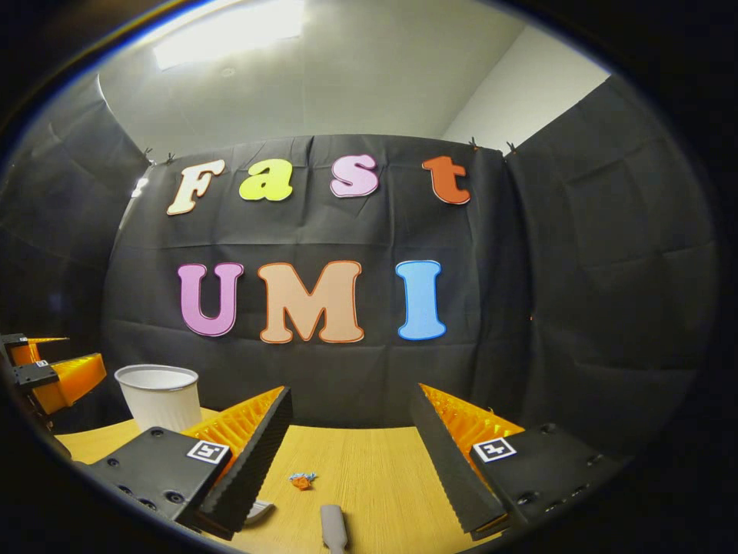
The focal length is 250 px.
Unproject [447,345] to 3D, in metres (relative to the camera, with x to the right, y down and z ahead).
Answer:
(0.260, 0.243, 0.769)

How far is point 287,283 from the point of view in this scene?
778 mm

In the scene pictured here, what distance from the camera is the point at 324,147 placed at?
915 millimetres

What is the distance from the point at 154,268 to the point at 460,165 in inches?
53.16

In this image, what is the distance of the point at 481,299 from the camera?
0.802 meters

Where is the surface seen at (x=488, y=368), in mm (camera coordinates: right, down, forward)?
(426, 348, 761)

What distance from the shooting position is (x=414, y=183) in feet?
2.890

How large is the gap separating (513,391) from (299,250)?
3.189 ft

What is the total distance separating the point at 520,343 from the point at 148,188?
71.31 inches

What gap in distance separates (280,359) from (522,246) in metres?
0.991

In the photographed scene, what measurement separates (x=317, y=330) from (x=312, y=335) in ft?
0.078

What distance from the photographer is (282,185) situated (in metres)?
0.863

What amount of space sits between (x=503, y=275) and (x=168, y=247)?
50.75 inches

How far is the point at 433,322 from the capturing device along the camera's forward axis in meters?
0.781

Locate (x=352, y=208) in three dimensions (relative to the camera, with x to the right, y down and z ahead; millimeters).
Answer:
(-53, -271, 855)

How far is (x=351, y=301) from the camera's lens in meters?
0.781

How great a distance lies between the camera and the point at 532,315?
0.809 m

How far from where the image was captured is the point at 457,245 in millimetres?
846
